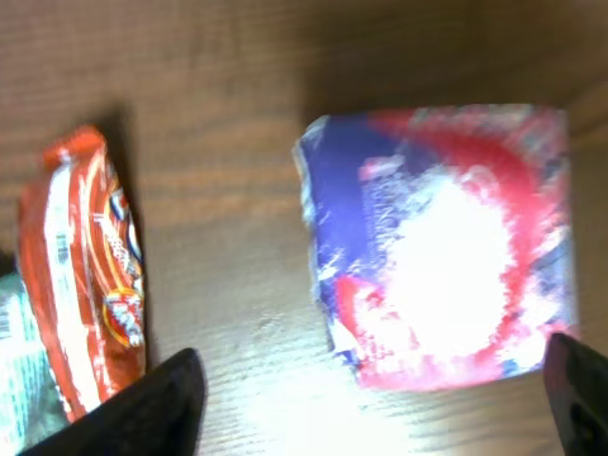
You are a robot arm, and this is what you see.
What left-right shift would put the TCP in line with the package seen at [79, 246], in inches? Tell me briefly.
5.5 inches left, more or less.
camera to the package seen at [79, 246] distance pls
Use inches. Tell me briefly.
Depth: 7.9 inches.
